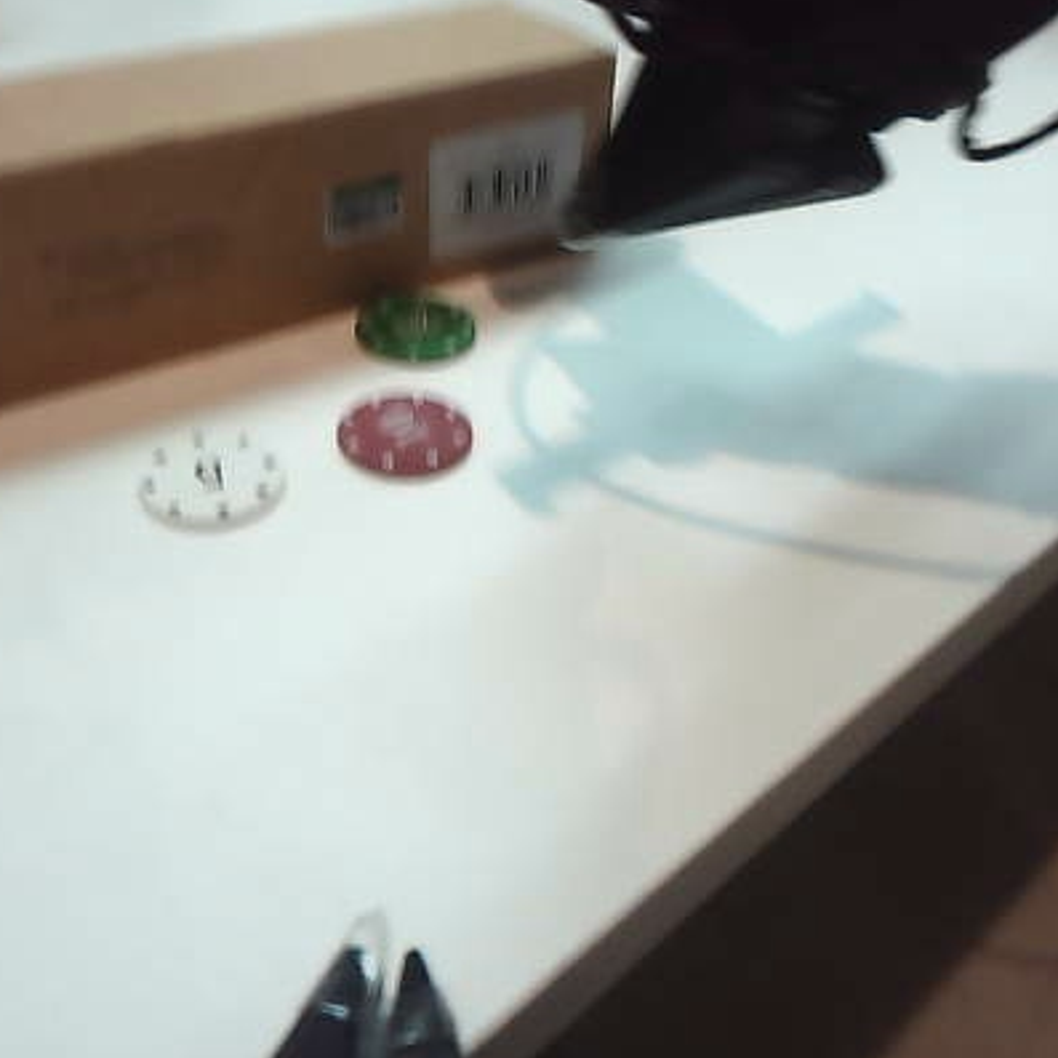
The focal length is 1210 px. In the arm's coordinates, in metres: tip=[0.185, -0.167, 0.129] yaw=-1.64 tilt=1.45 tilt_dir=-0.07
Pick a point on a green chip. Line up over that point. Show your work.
Green chip: at (417, 326)
Spot straight below the gripper: below the picture
Gap right in the picture ≈ -0.019 m
Gap up in the picture ≈ 0.291 m
Picture right, in the arm's axes = (cos(yaw), sin(yaw)) = (cos(-1.64), sin(-1.64)) = (-0.069, -0.998)
Picture up, in the arm's axes = (-sin(yaw), cos(yaw)) = (0.998, -0.069)
Move = gap right × picture right + gap up × picture up = -0.019 × (-0.069, -0.998) + 0.291 × (0.998, -0.069) = (0.292, -0.001) m
Goal = tip + move = (0.185, -0.167) + (0.292, -0.001) = (0.477, -0.168) m
Length of the move = √(0.292² + (-0.001)²) = 0.292 m
Lined up before moving (within 0.02 m)? 0.292 ≥ 0.02, so no
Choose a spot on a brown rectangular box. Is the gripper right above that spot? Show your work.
Brown rectangular box: at (19, 169)
Spot straight below the gripper: below the picture
Gap right in the picture ≈ -0.114 m
Gap up in the picture ≈ 0.246 m
Picture right, in the arm's axes = (cos(yaw), sin(yaw)) = (cos(-1.64), sin(-1.64)) = (-0.069, -0.998)
Picture up, in the arm's axes = (-sin(yaw), cos(yaw)) = (0.998, -0.069)
Move = gap right × picture right + gap up × picture up = -0.114 × (-0.069, -0.998) + 0.246 × (0.998, -0.069) = (0.253, 0.097) m
Goal = tip + move = (0.185, -0.167) + (0.253, 0.097) = (0.438, -0.070) m
Length of the move = √(0.253² + 0.097²) = 0.271 m
Lined up (within 0.02 m)? 0.271 ≥ 0.02, so no
